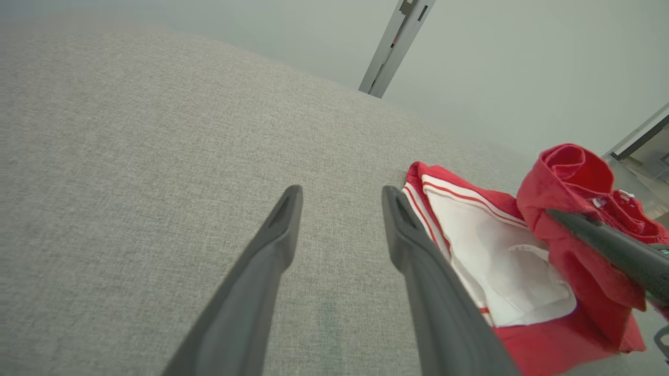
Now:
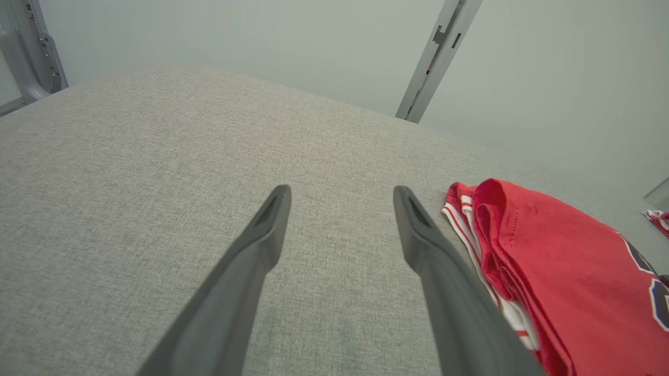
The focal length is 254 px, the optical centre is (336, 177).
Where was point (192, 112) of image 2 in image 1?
[119, 73]
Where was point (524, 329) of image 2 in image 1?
hidden
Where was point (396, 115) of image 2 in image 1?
[359, 88]
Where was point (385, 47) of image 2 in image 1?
[350, 14]
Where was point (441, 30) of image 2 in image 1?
[408, 1]
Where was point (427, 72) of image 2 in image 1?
[392, 45]
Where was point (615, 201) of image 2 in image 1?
hidden
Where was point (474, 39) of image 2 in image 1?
[440, 13]
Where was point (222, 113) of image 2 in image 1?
[158, 76]
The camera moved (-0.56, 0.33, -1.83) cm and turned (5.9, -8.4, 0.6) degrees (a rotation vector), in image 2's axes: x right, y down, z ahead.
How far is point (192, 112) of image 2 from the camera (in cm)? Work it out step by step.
Same point in image 1: (119, 73)
Lens distortion: too large to triangulate
Depth ≈ 28.0 cm
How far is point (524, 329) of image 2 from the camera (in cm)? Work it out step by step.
Same point in image 1: hidden, so can't triangulate
Depth ≈ 17.0 cm
